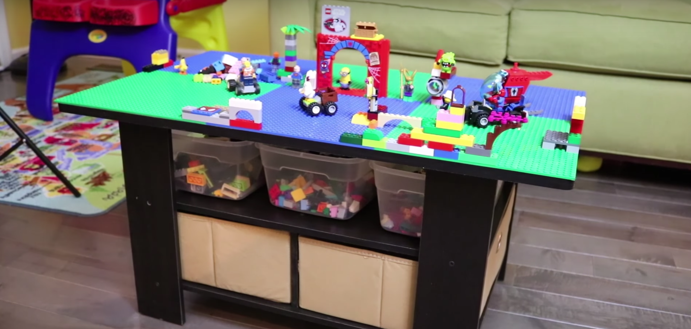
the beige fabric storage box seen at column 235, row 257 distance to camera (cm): 175.8
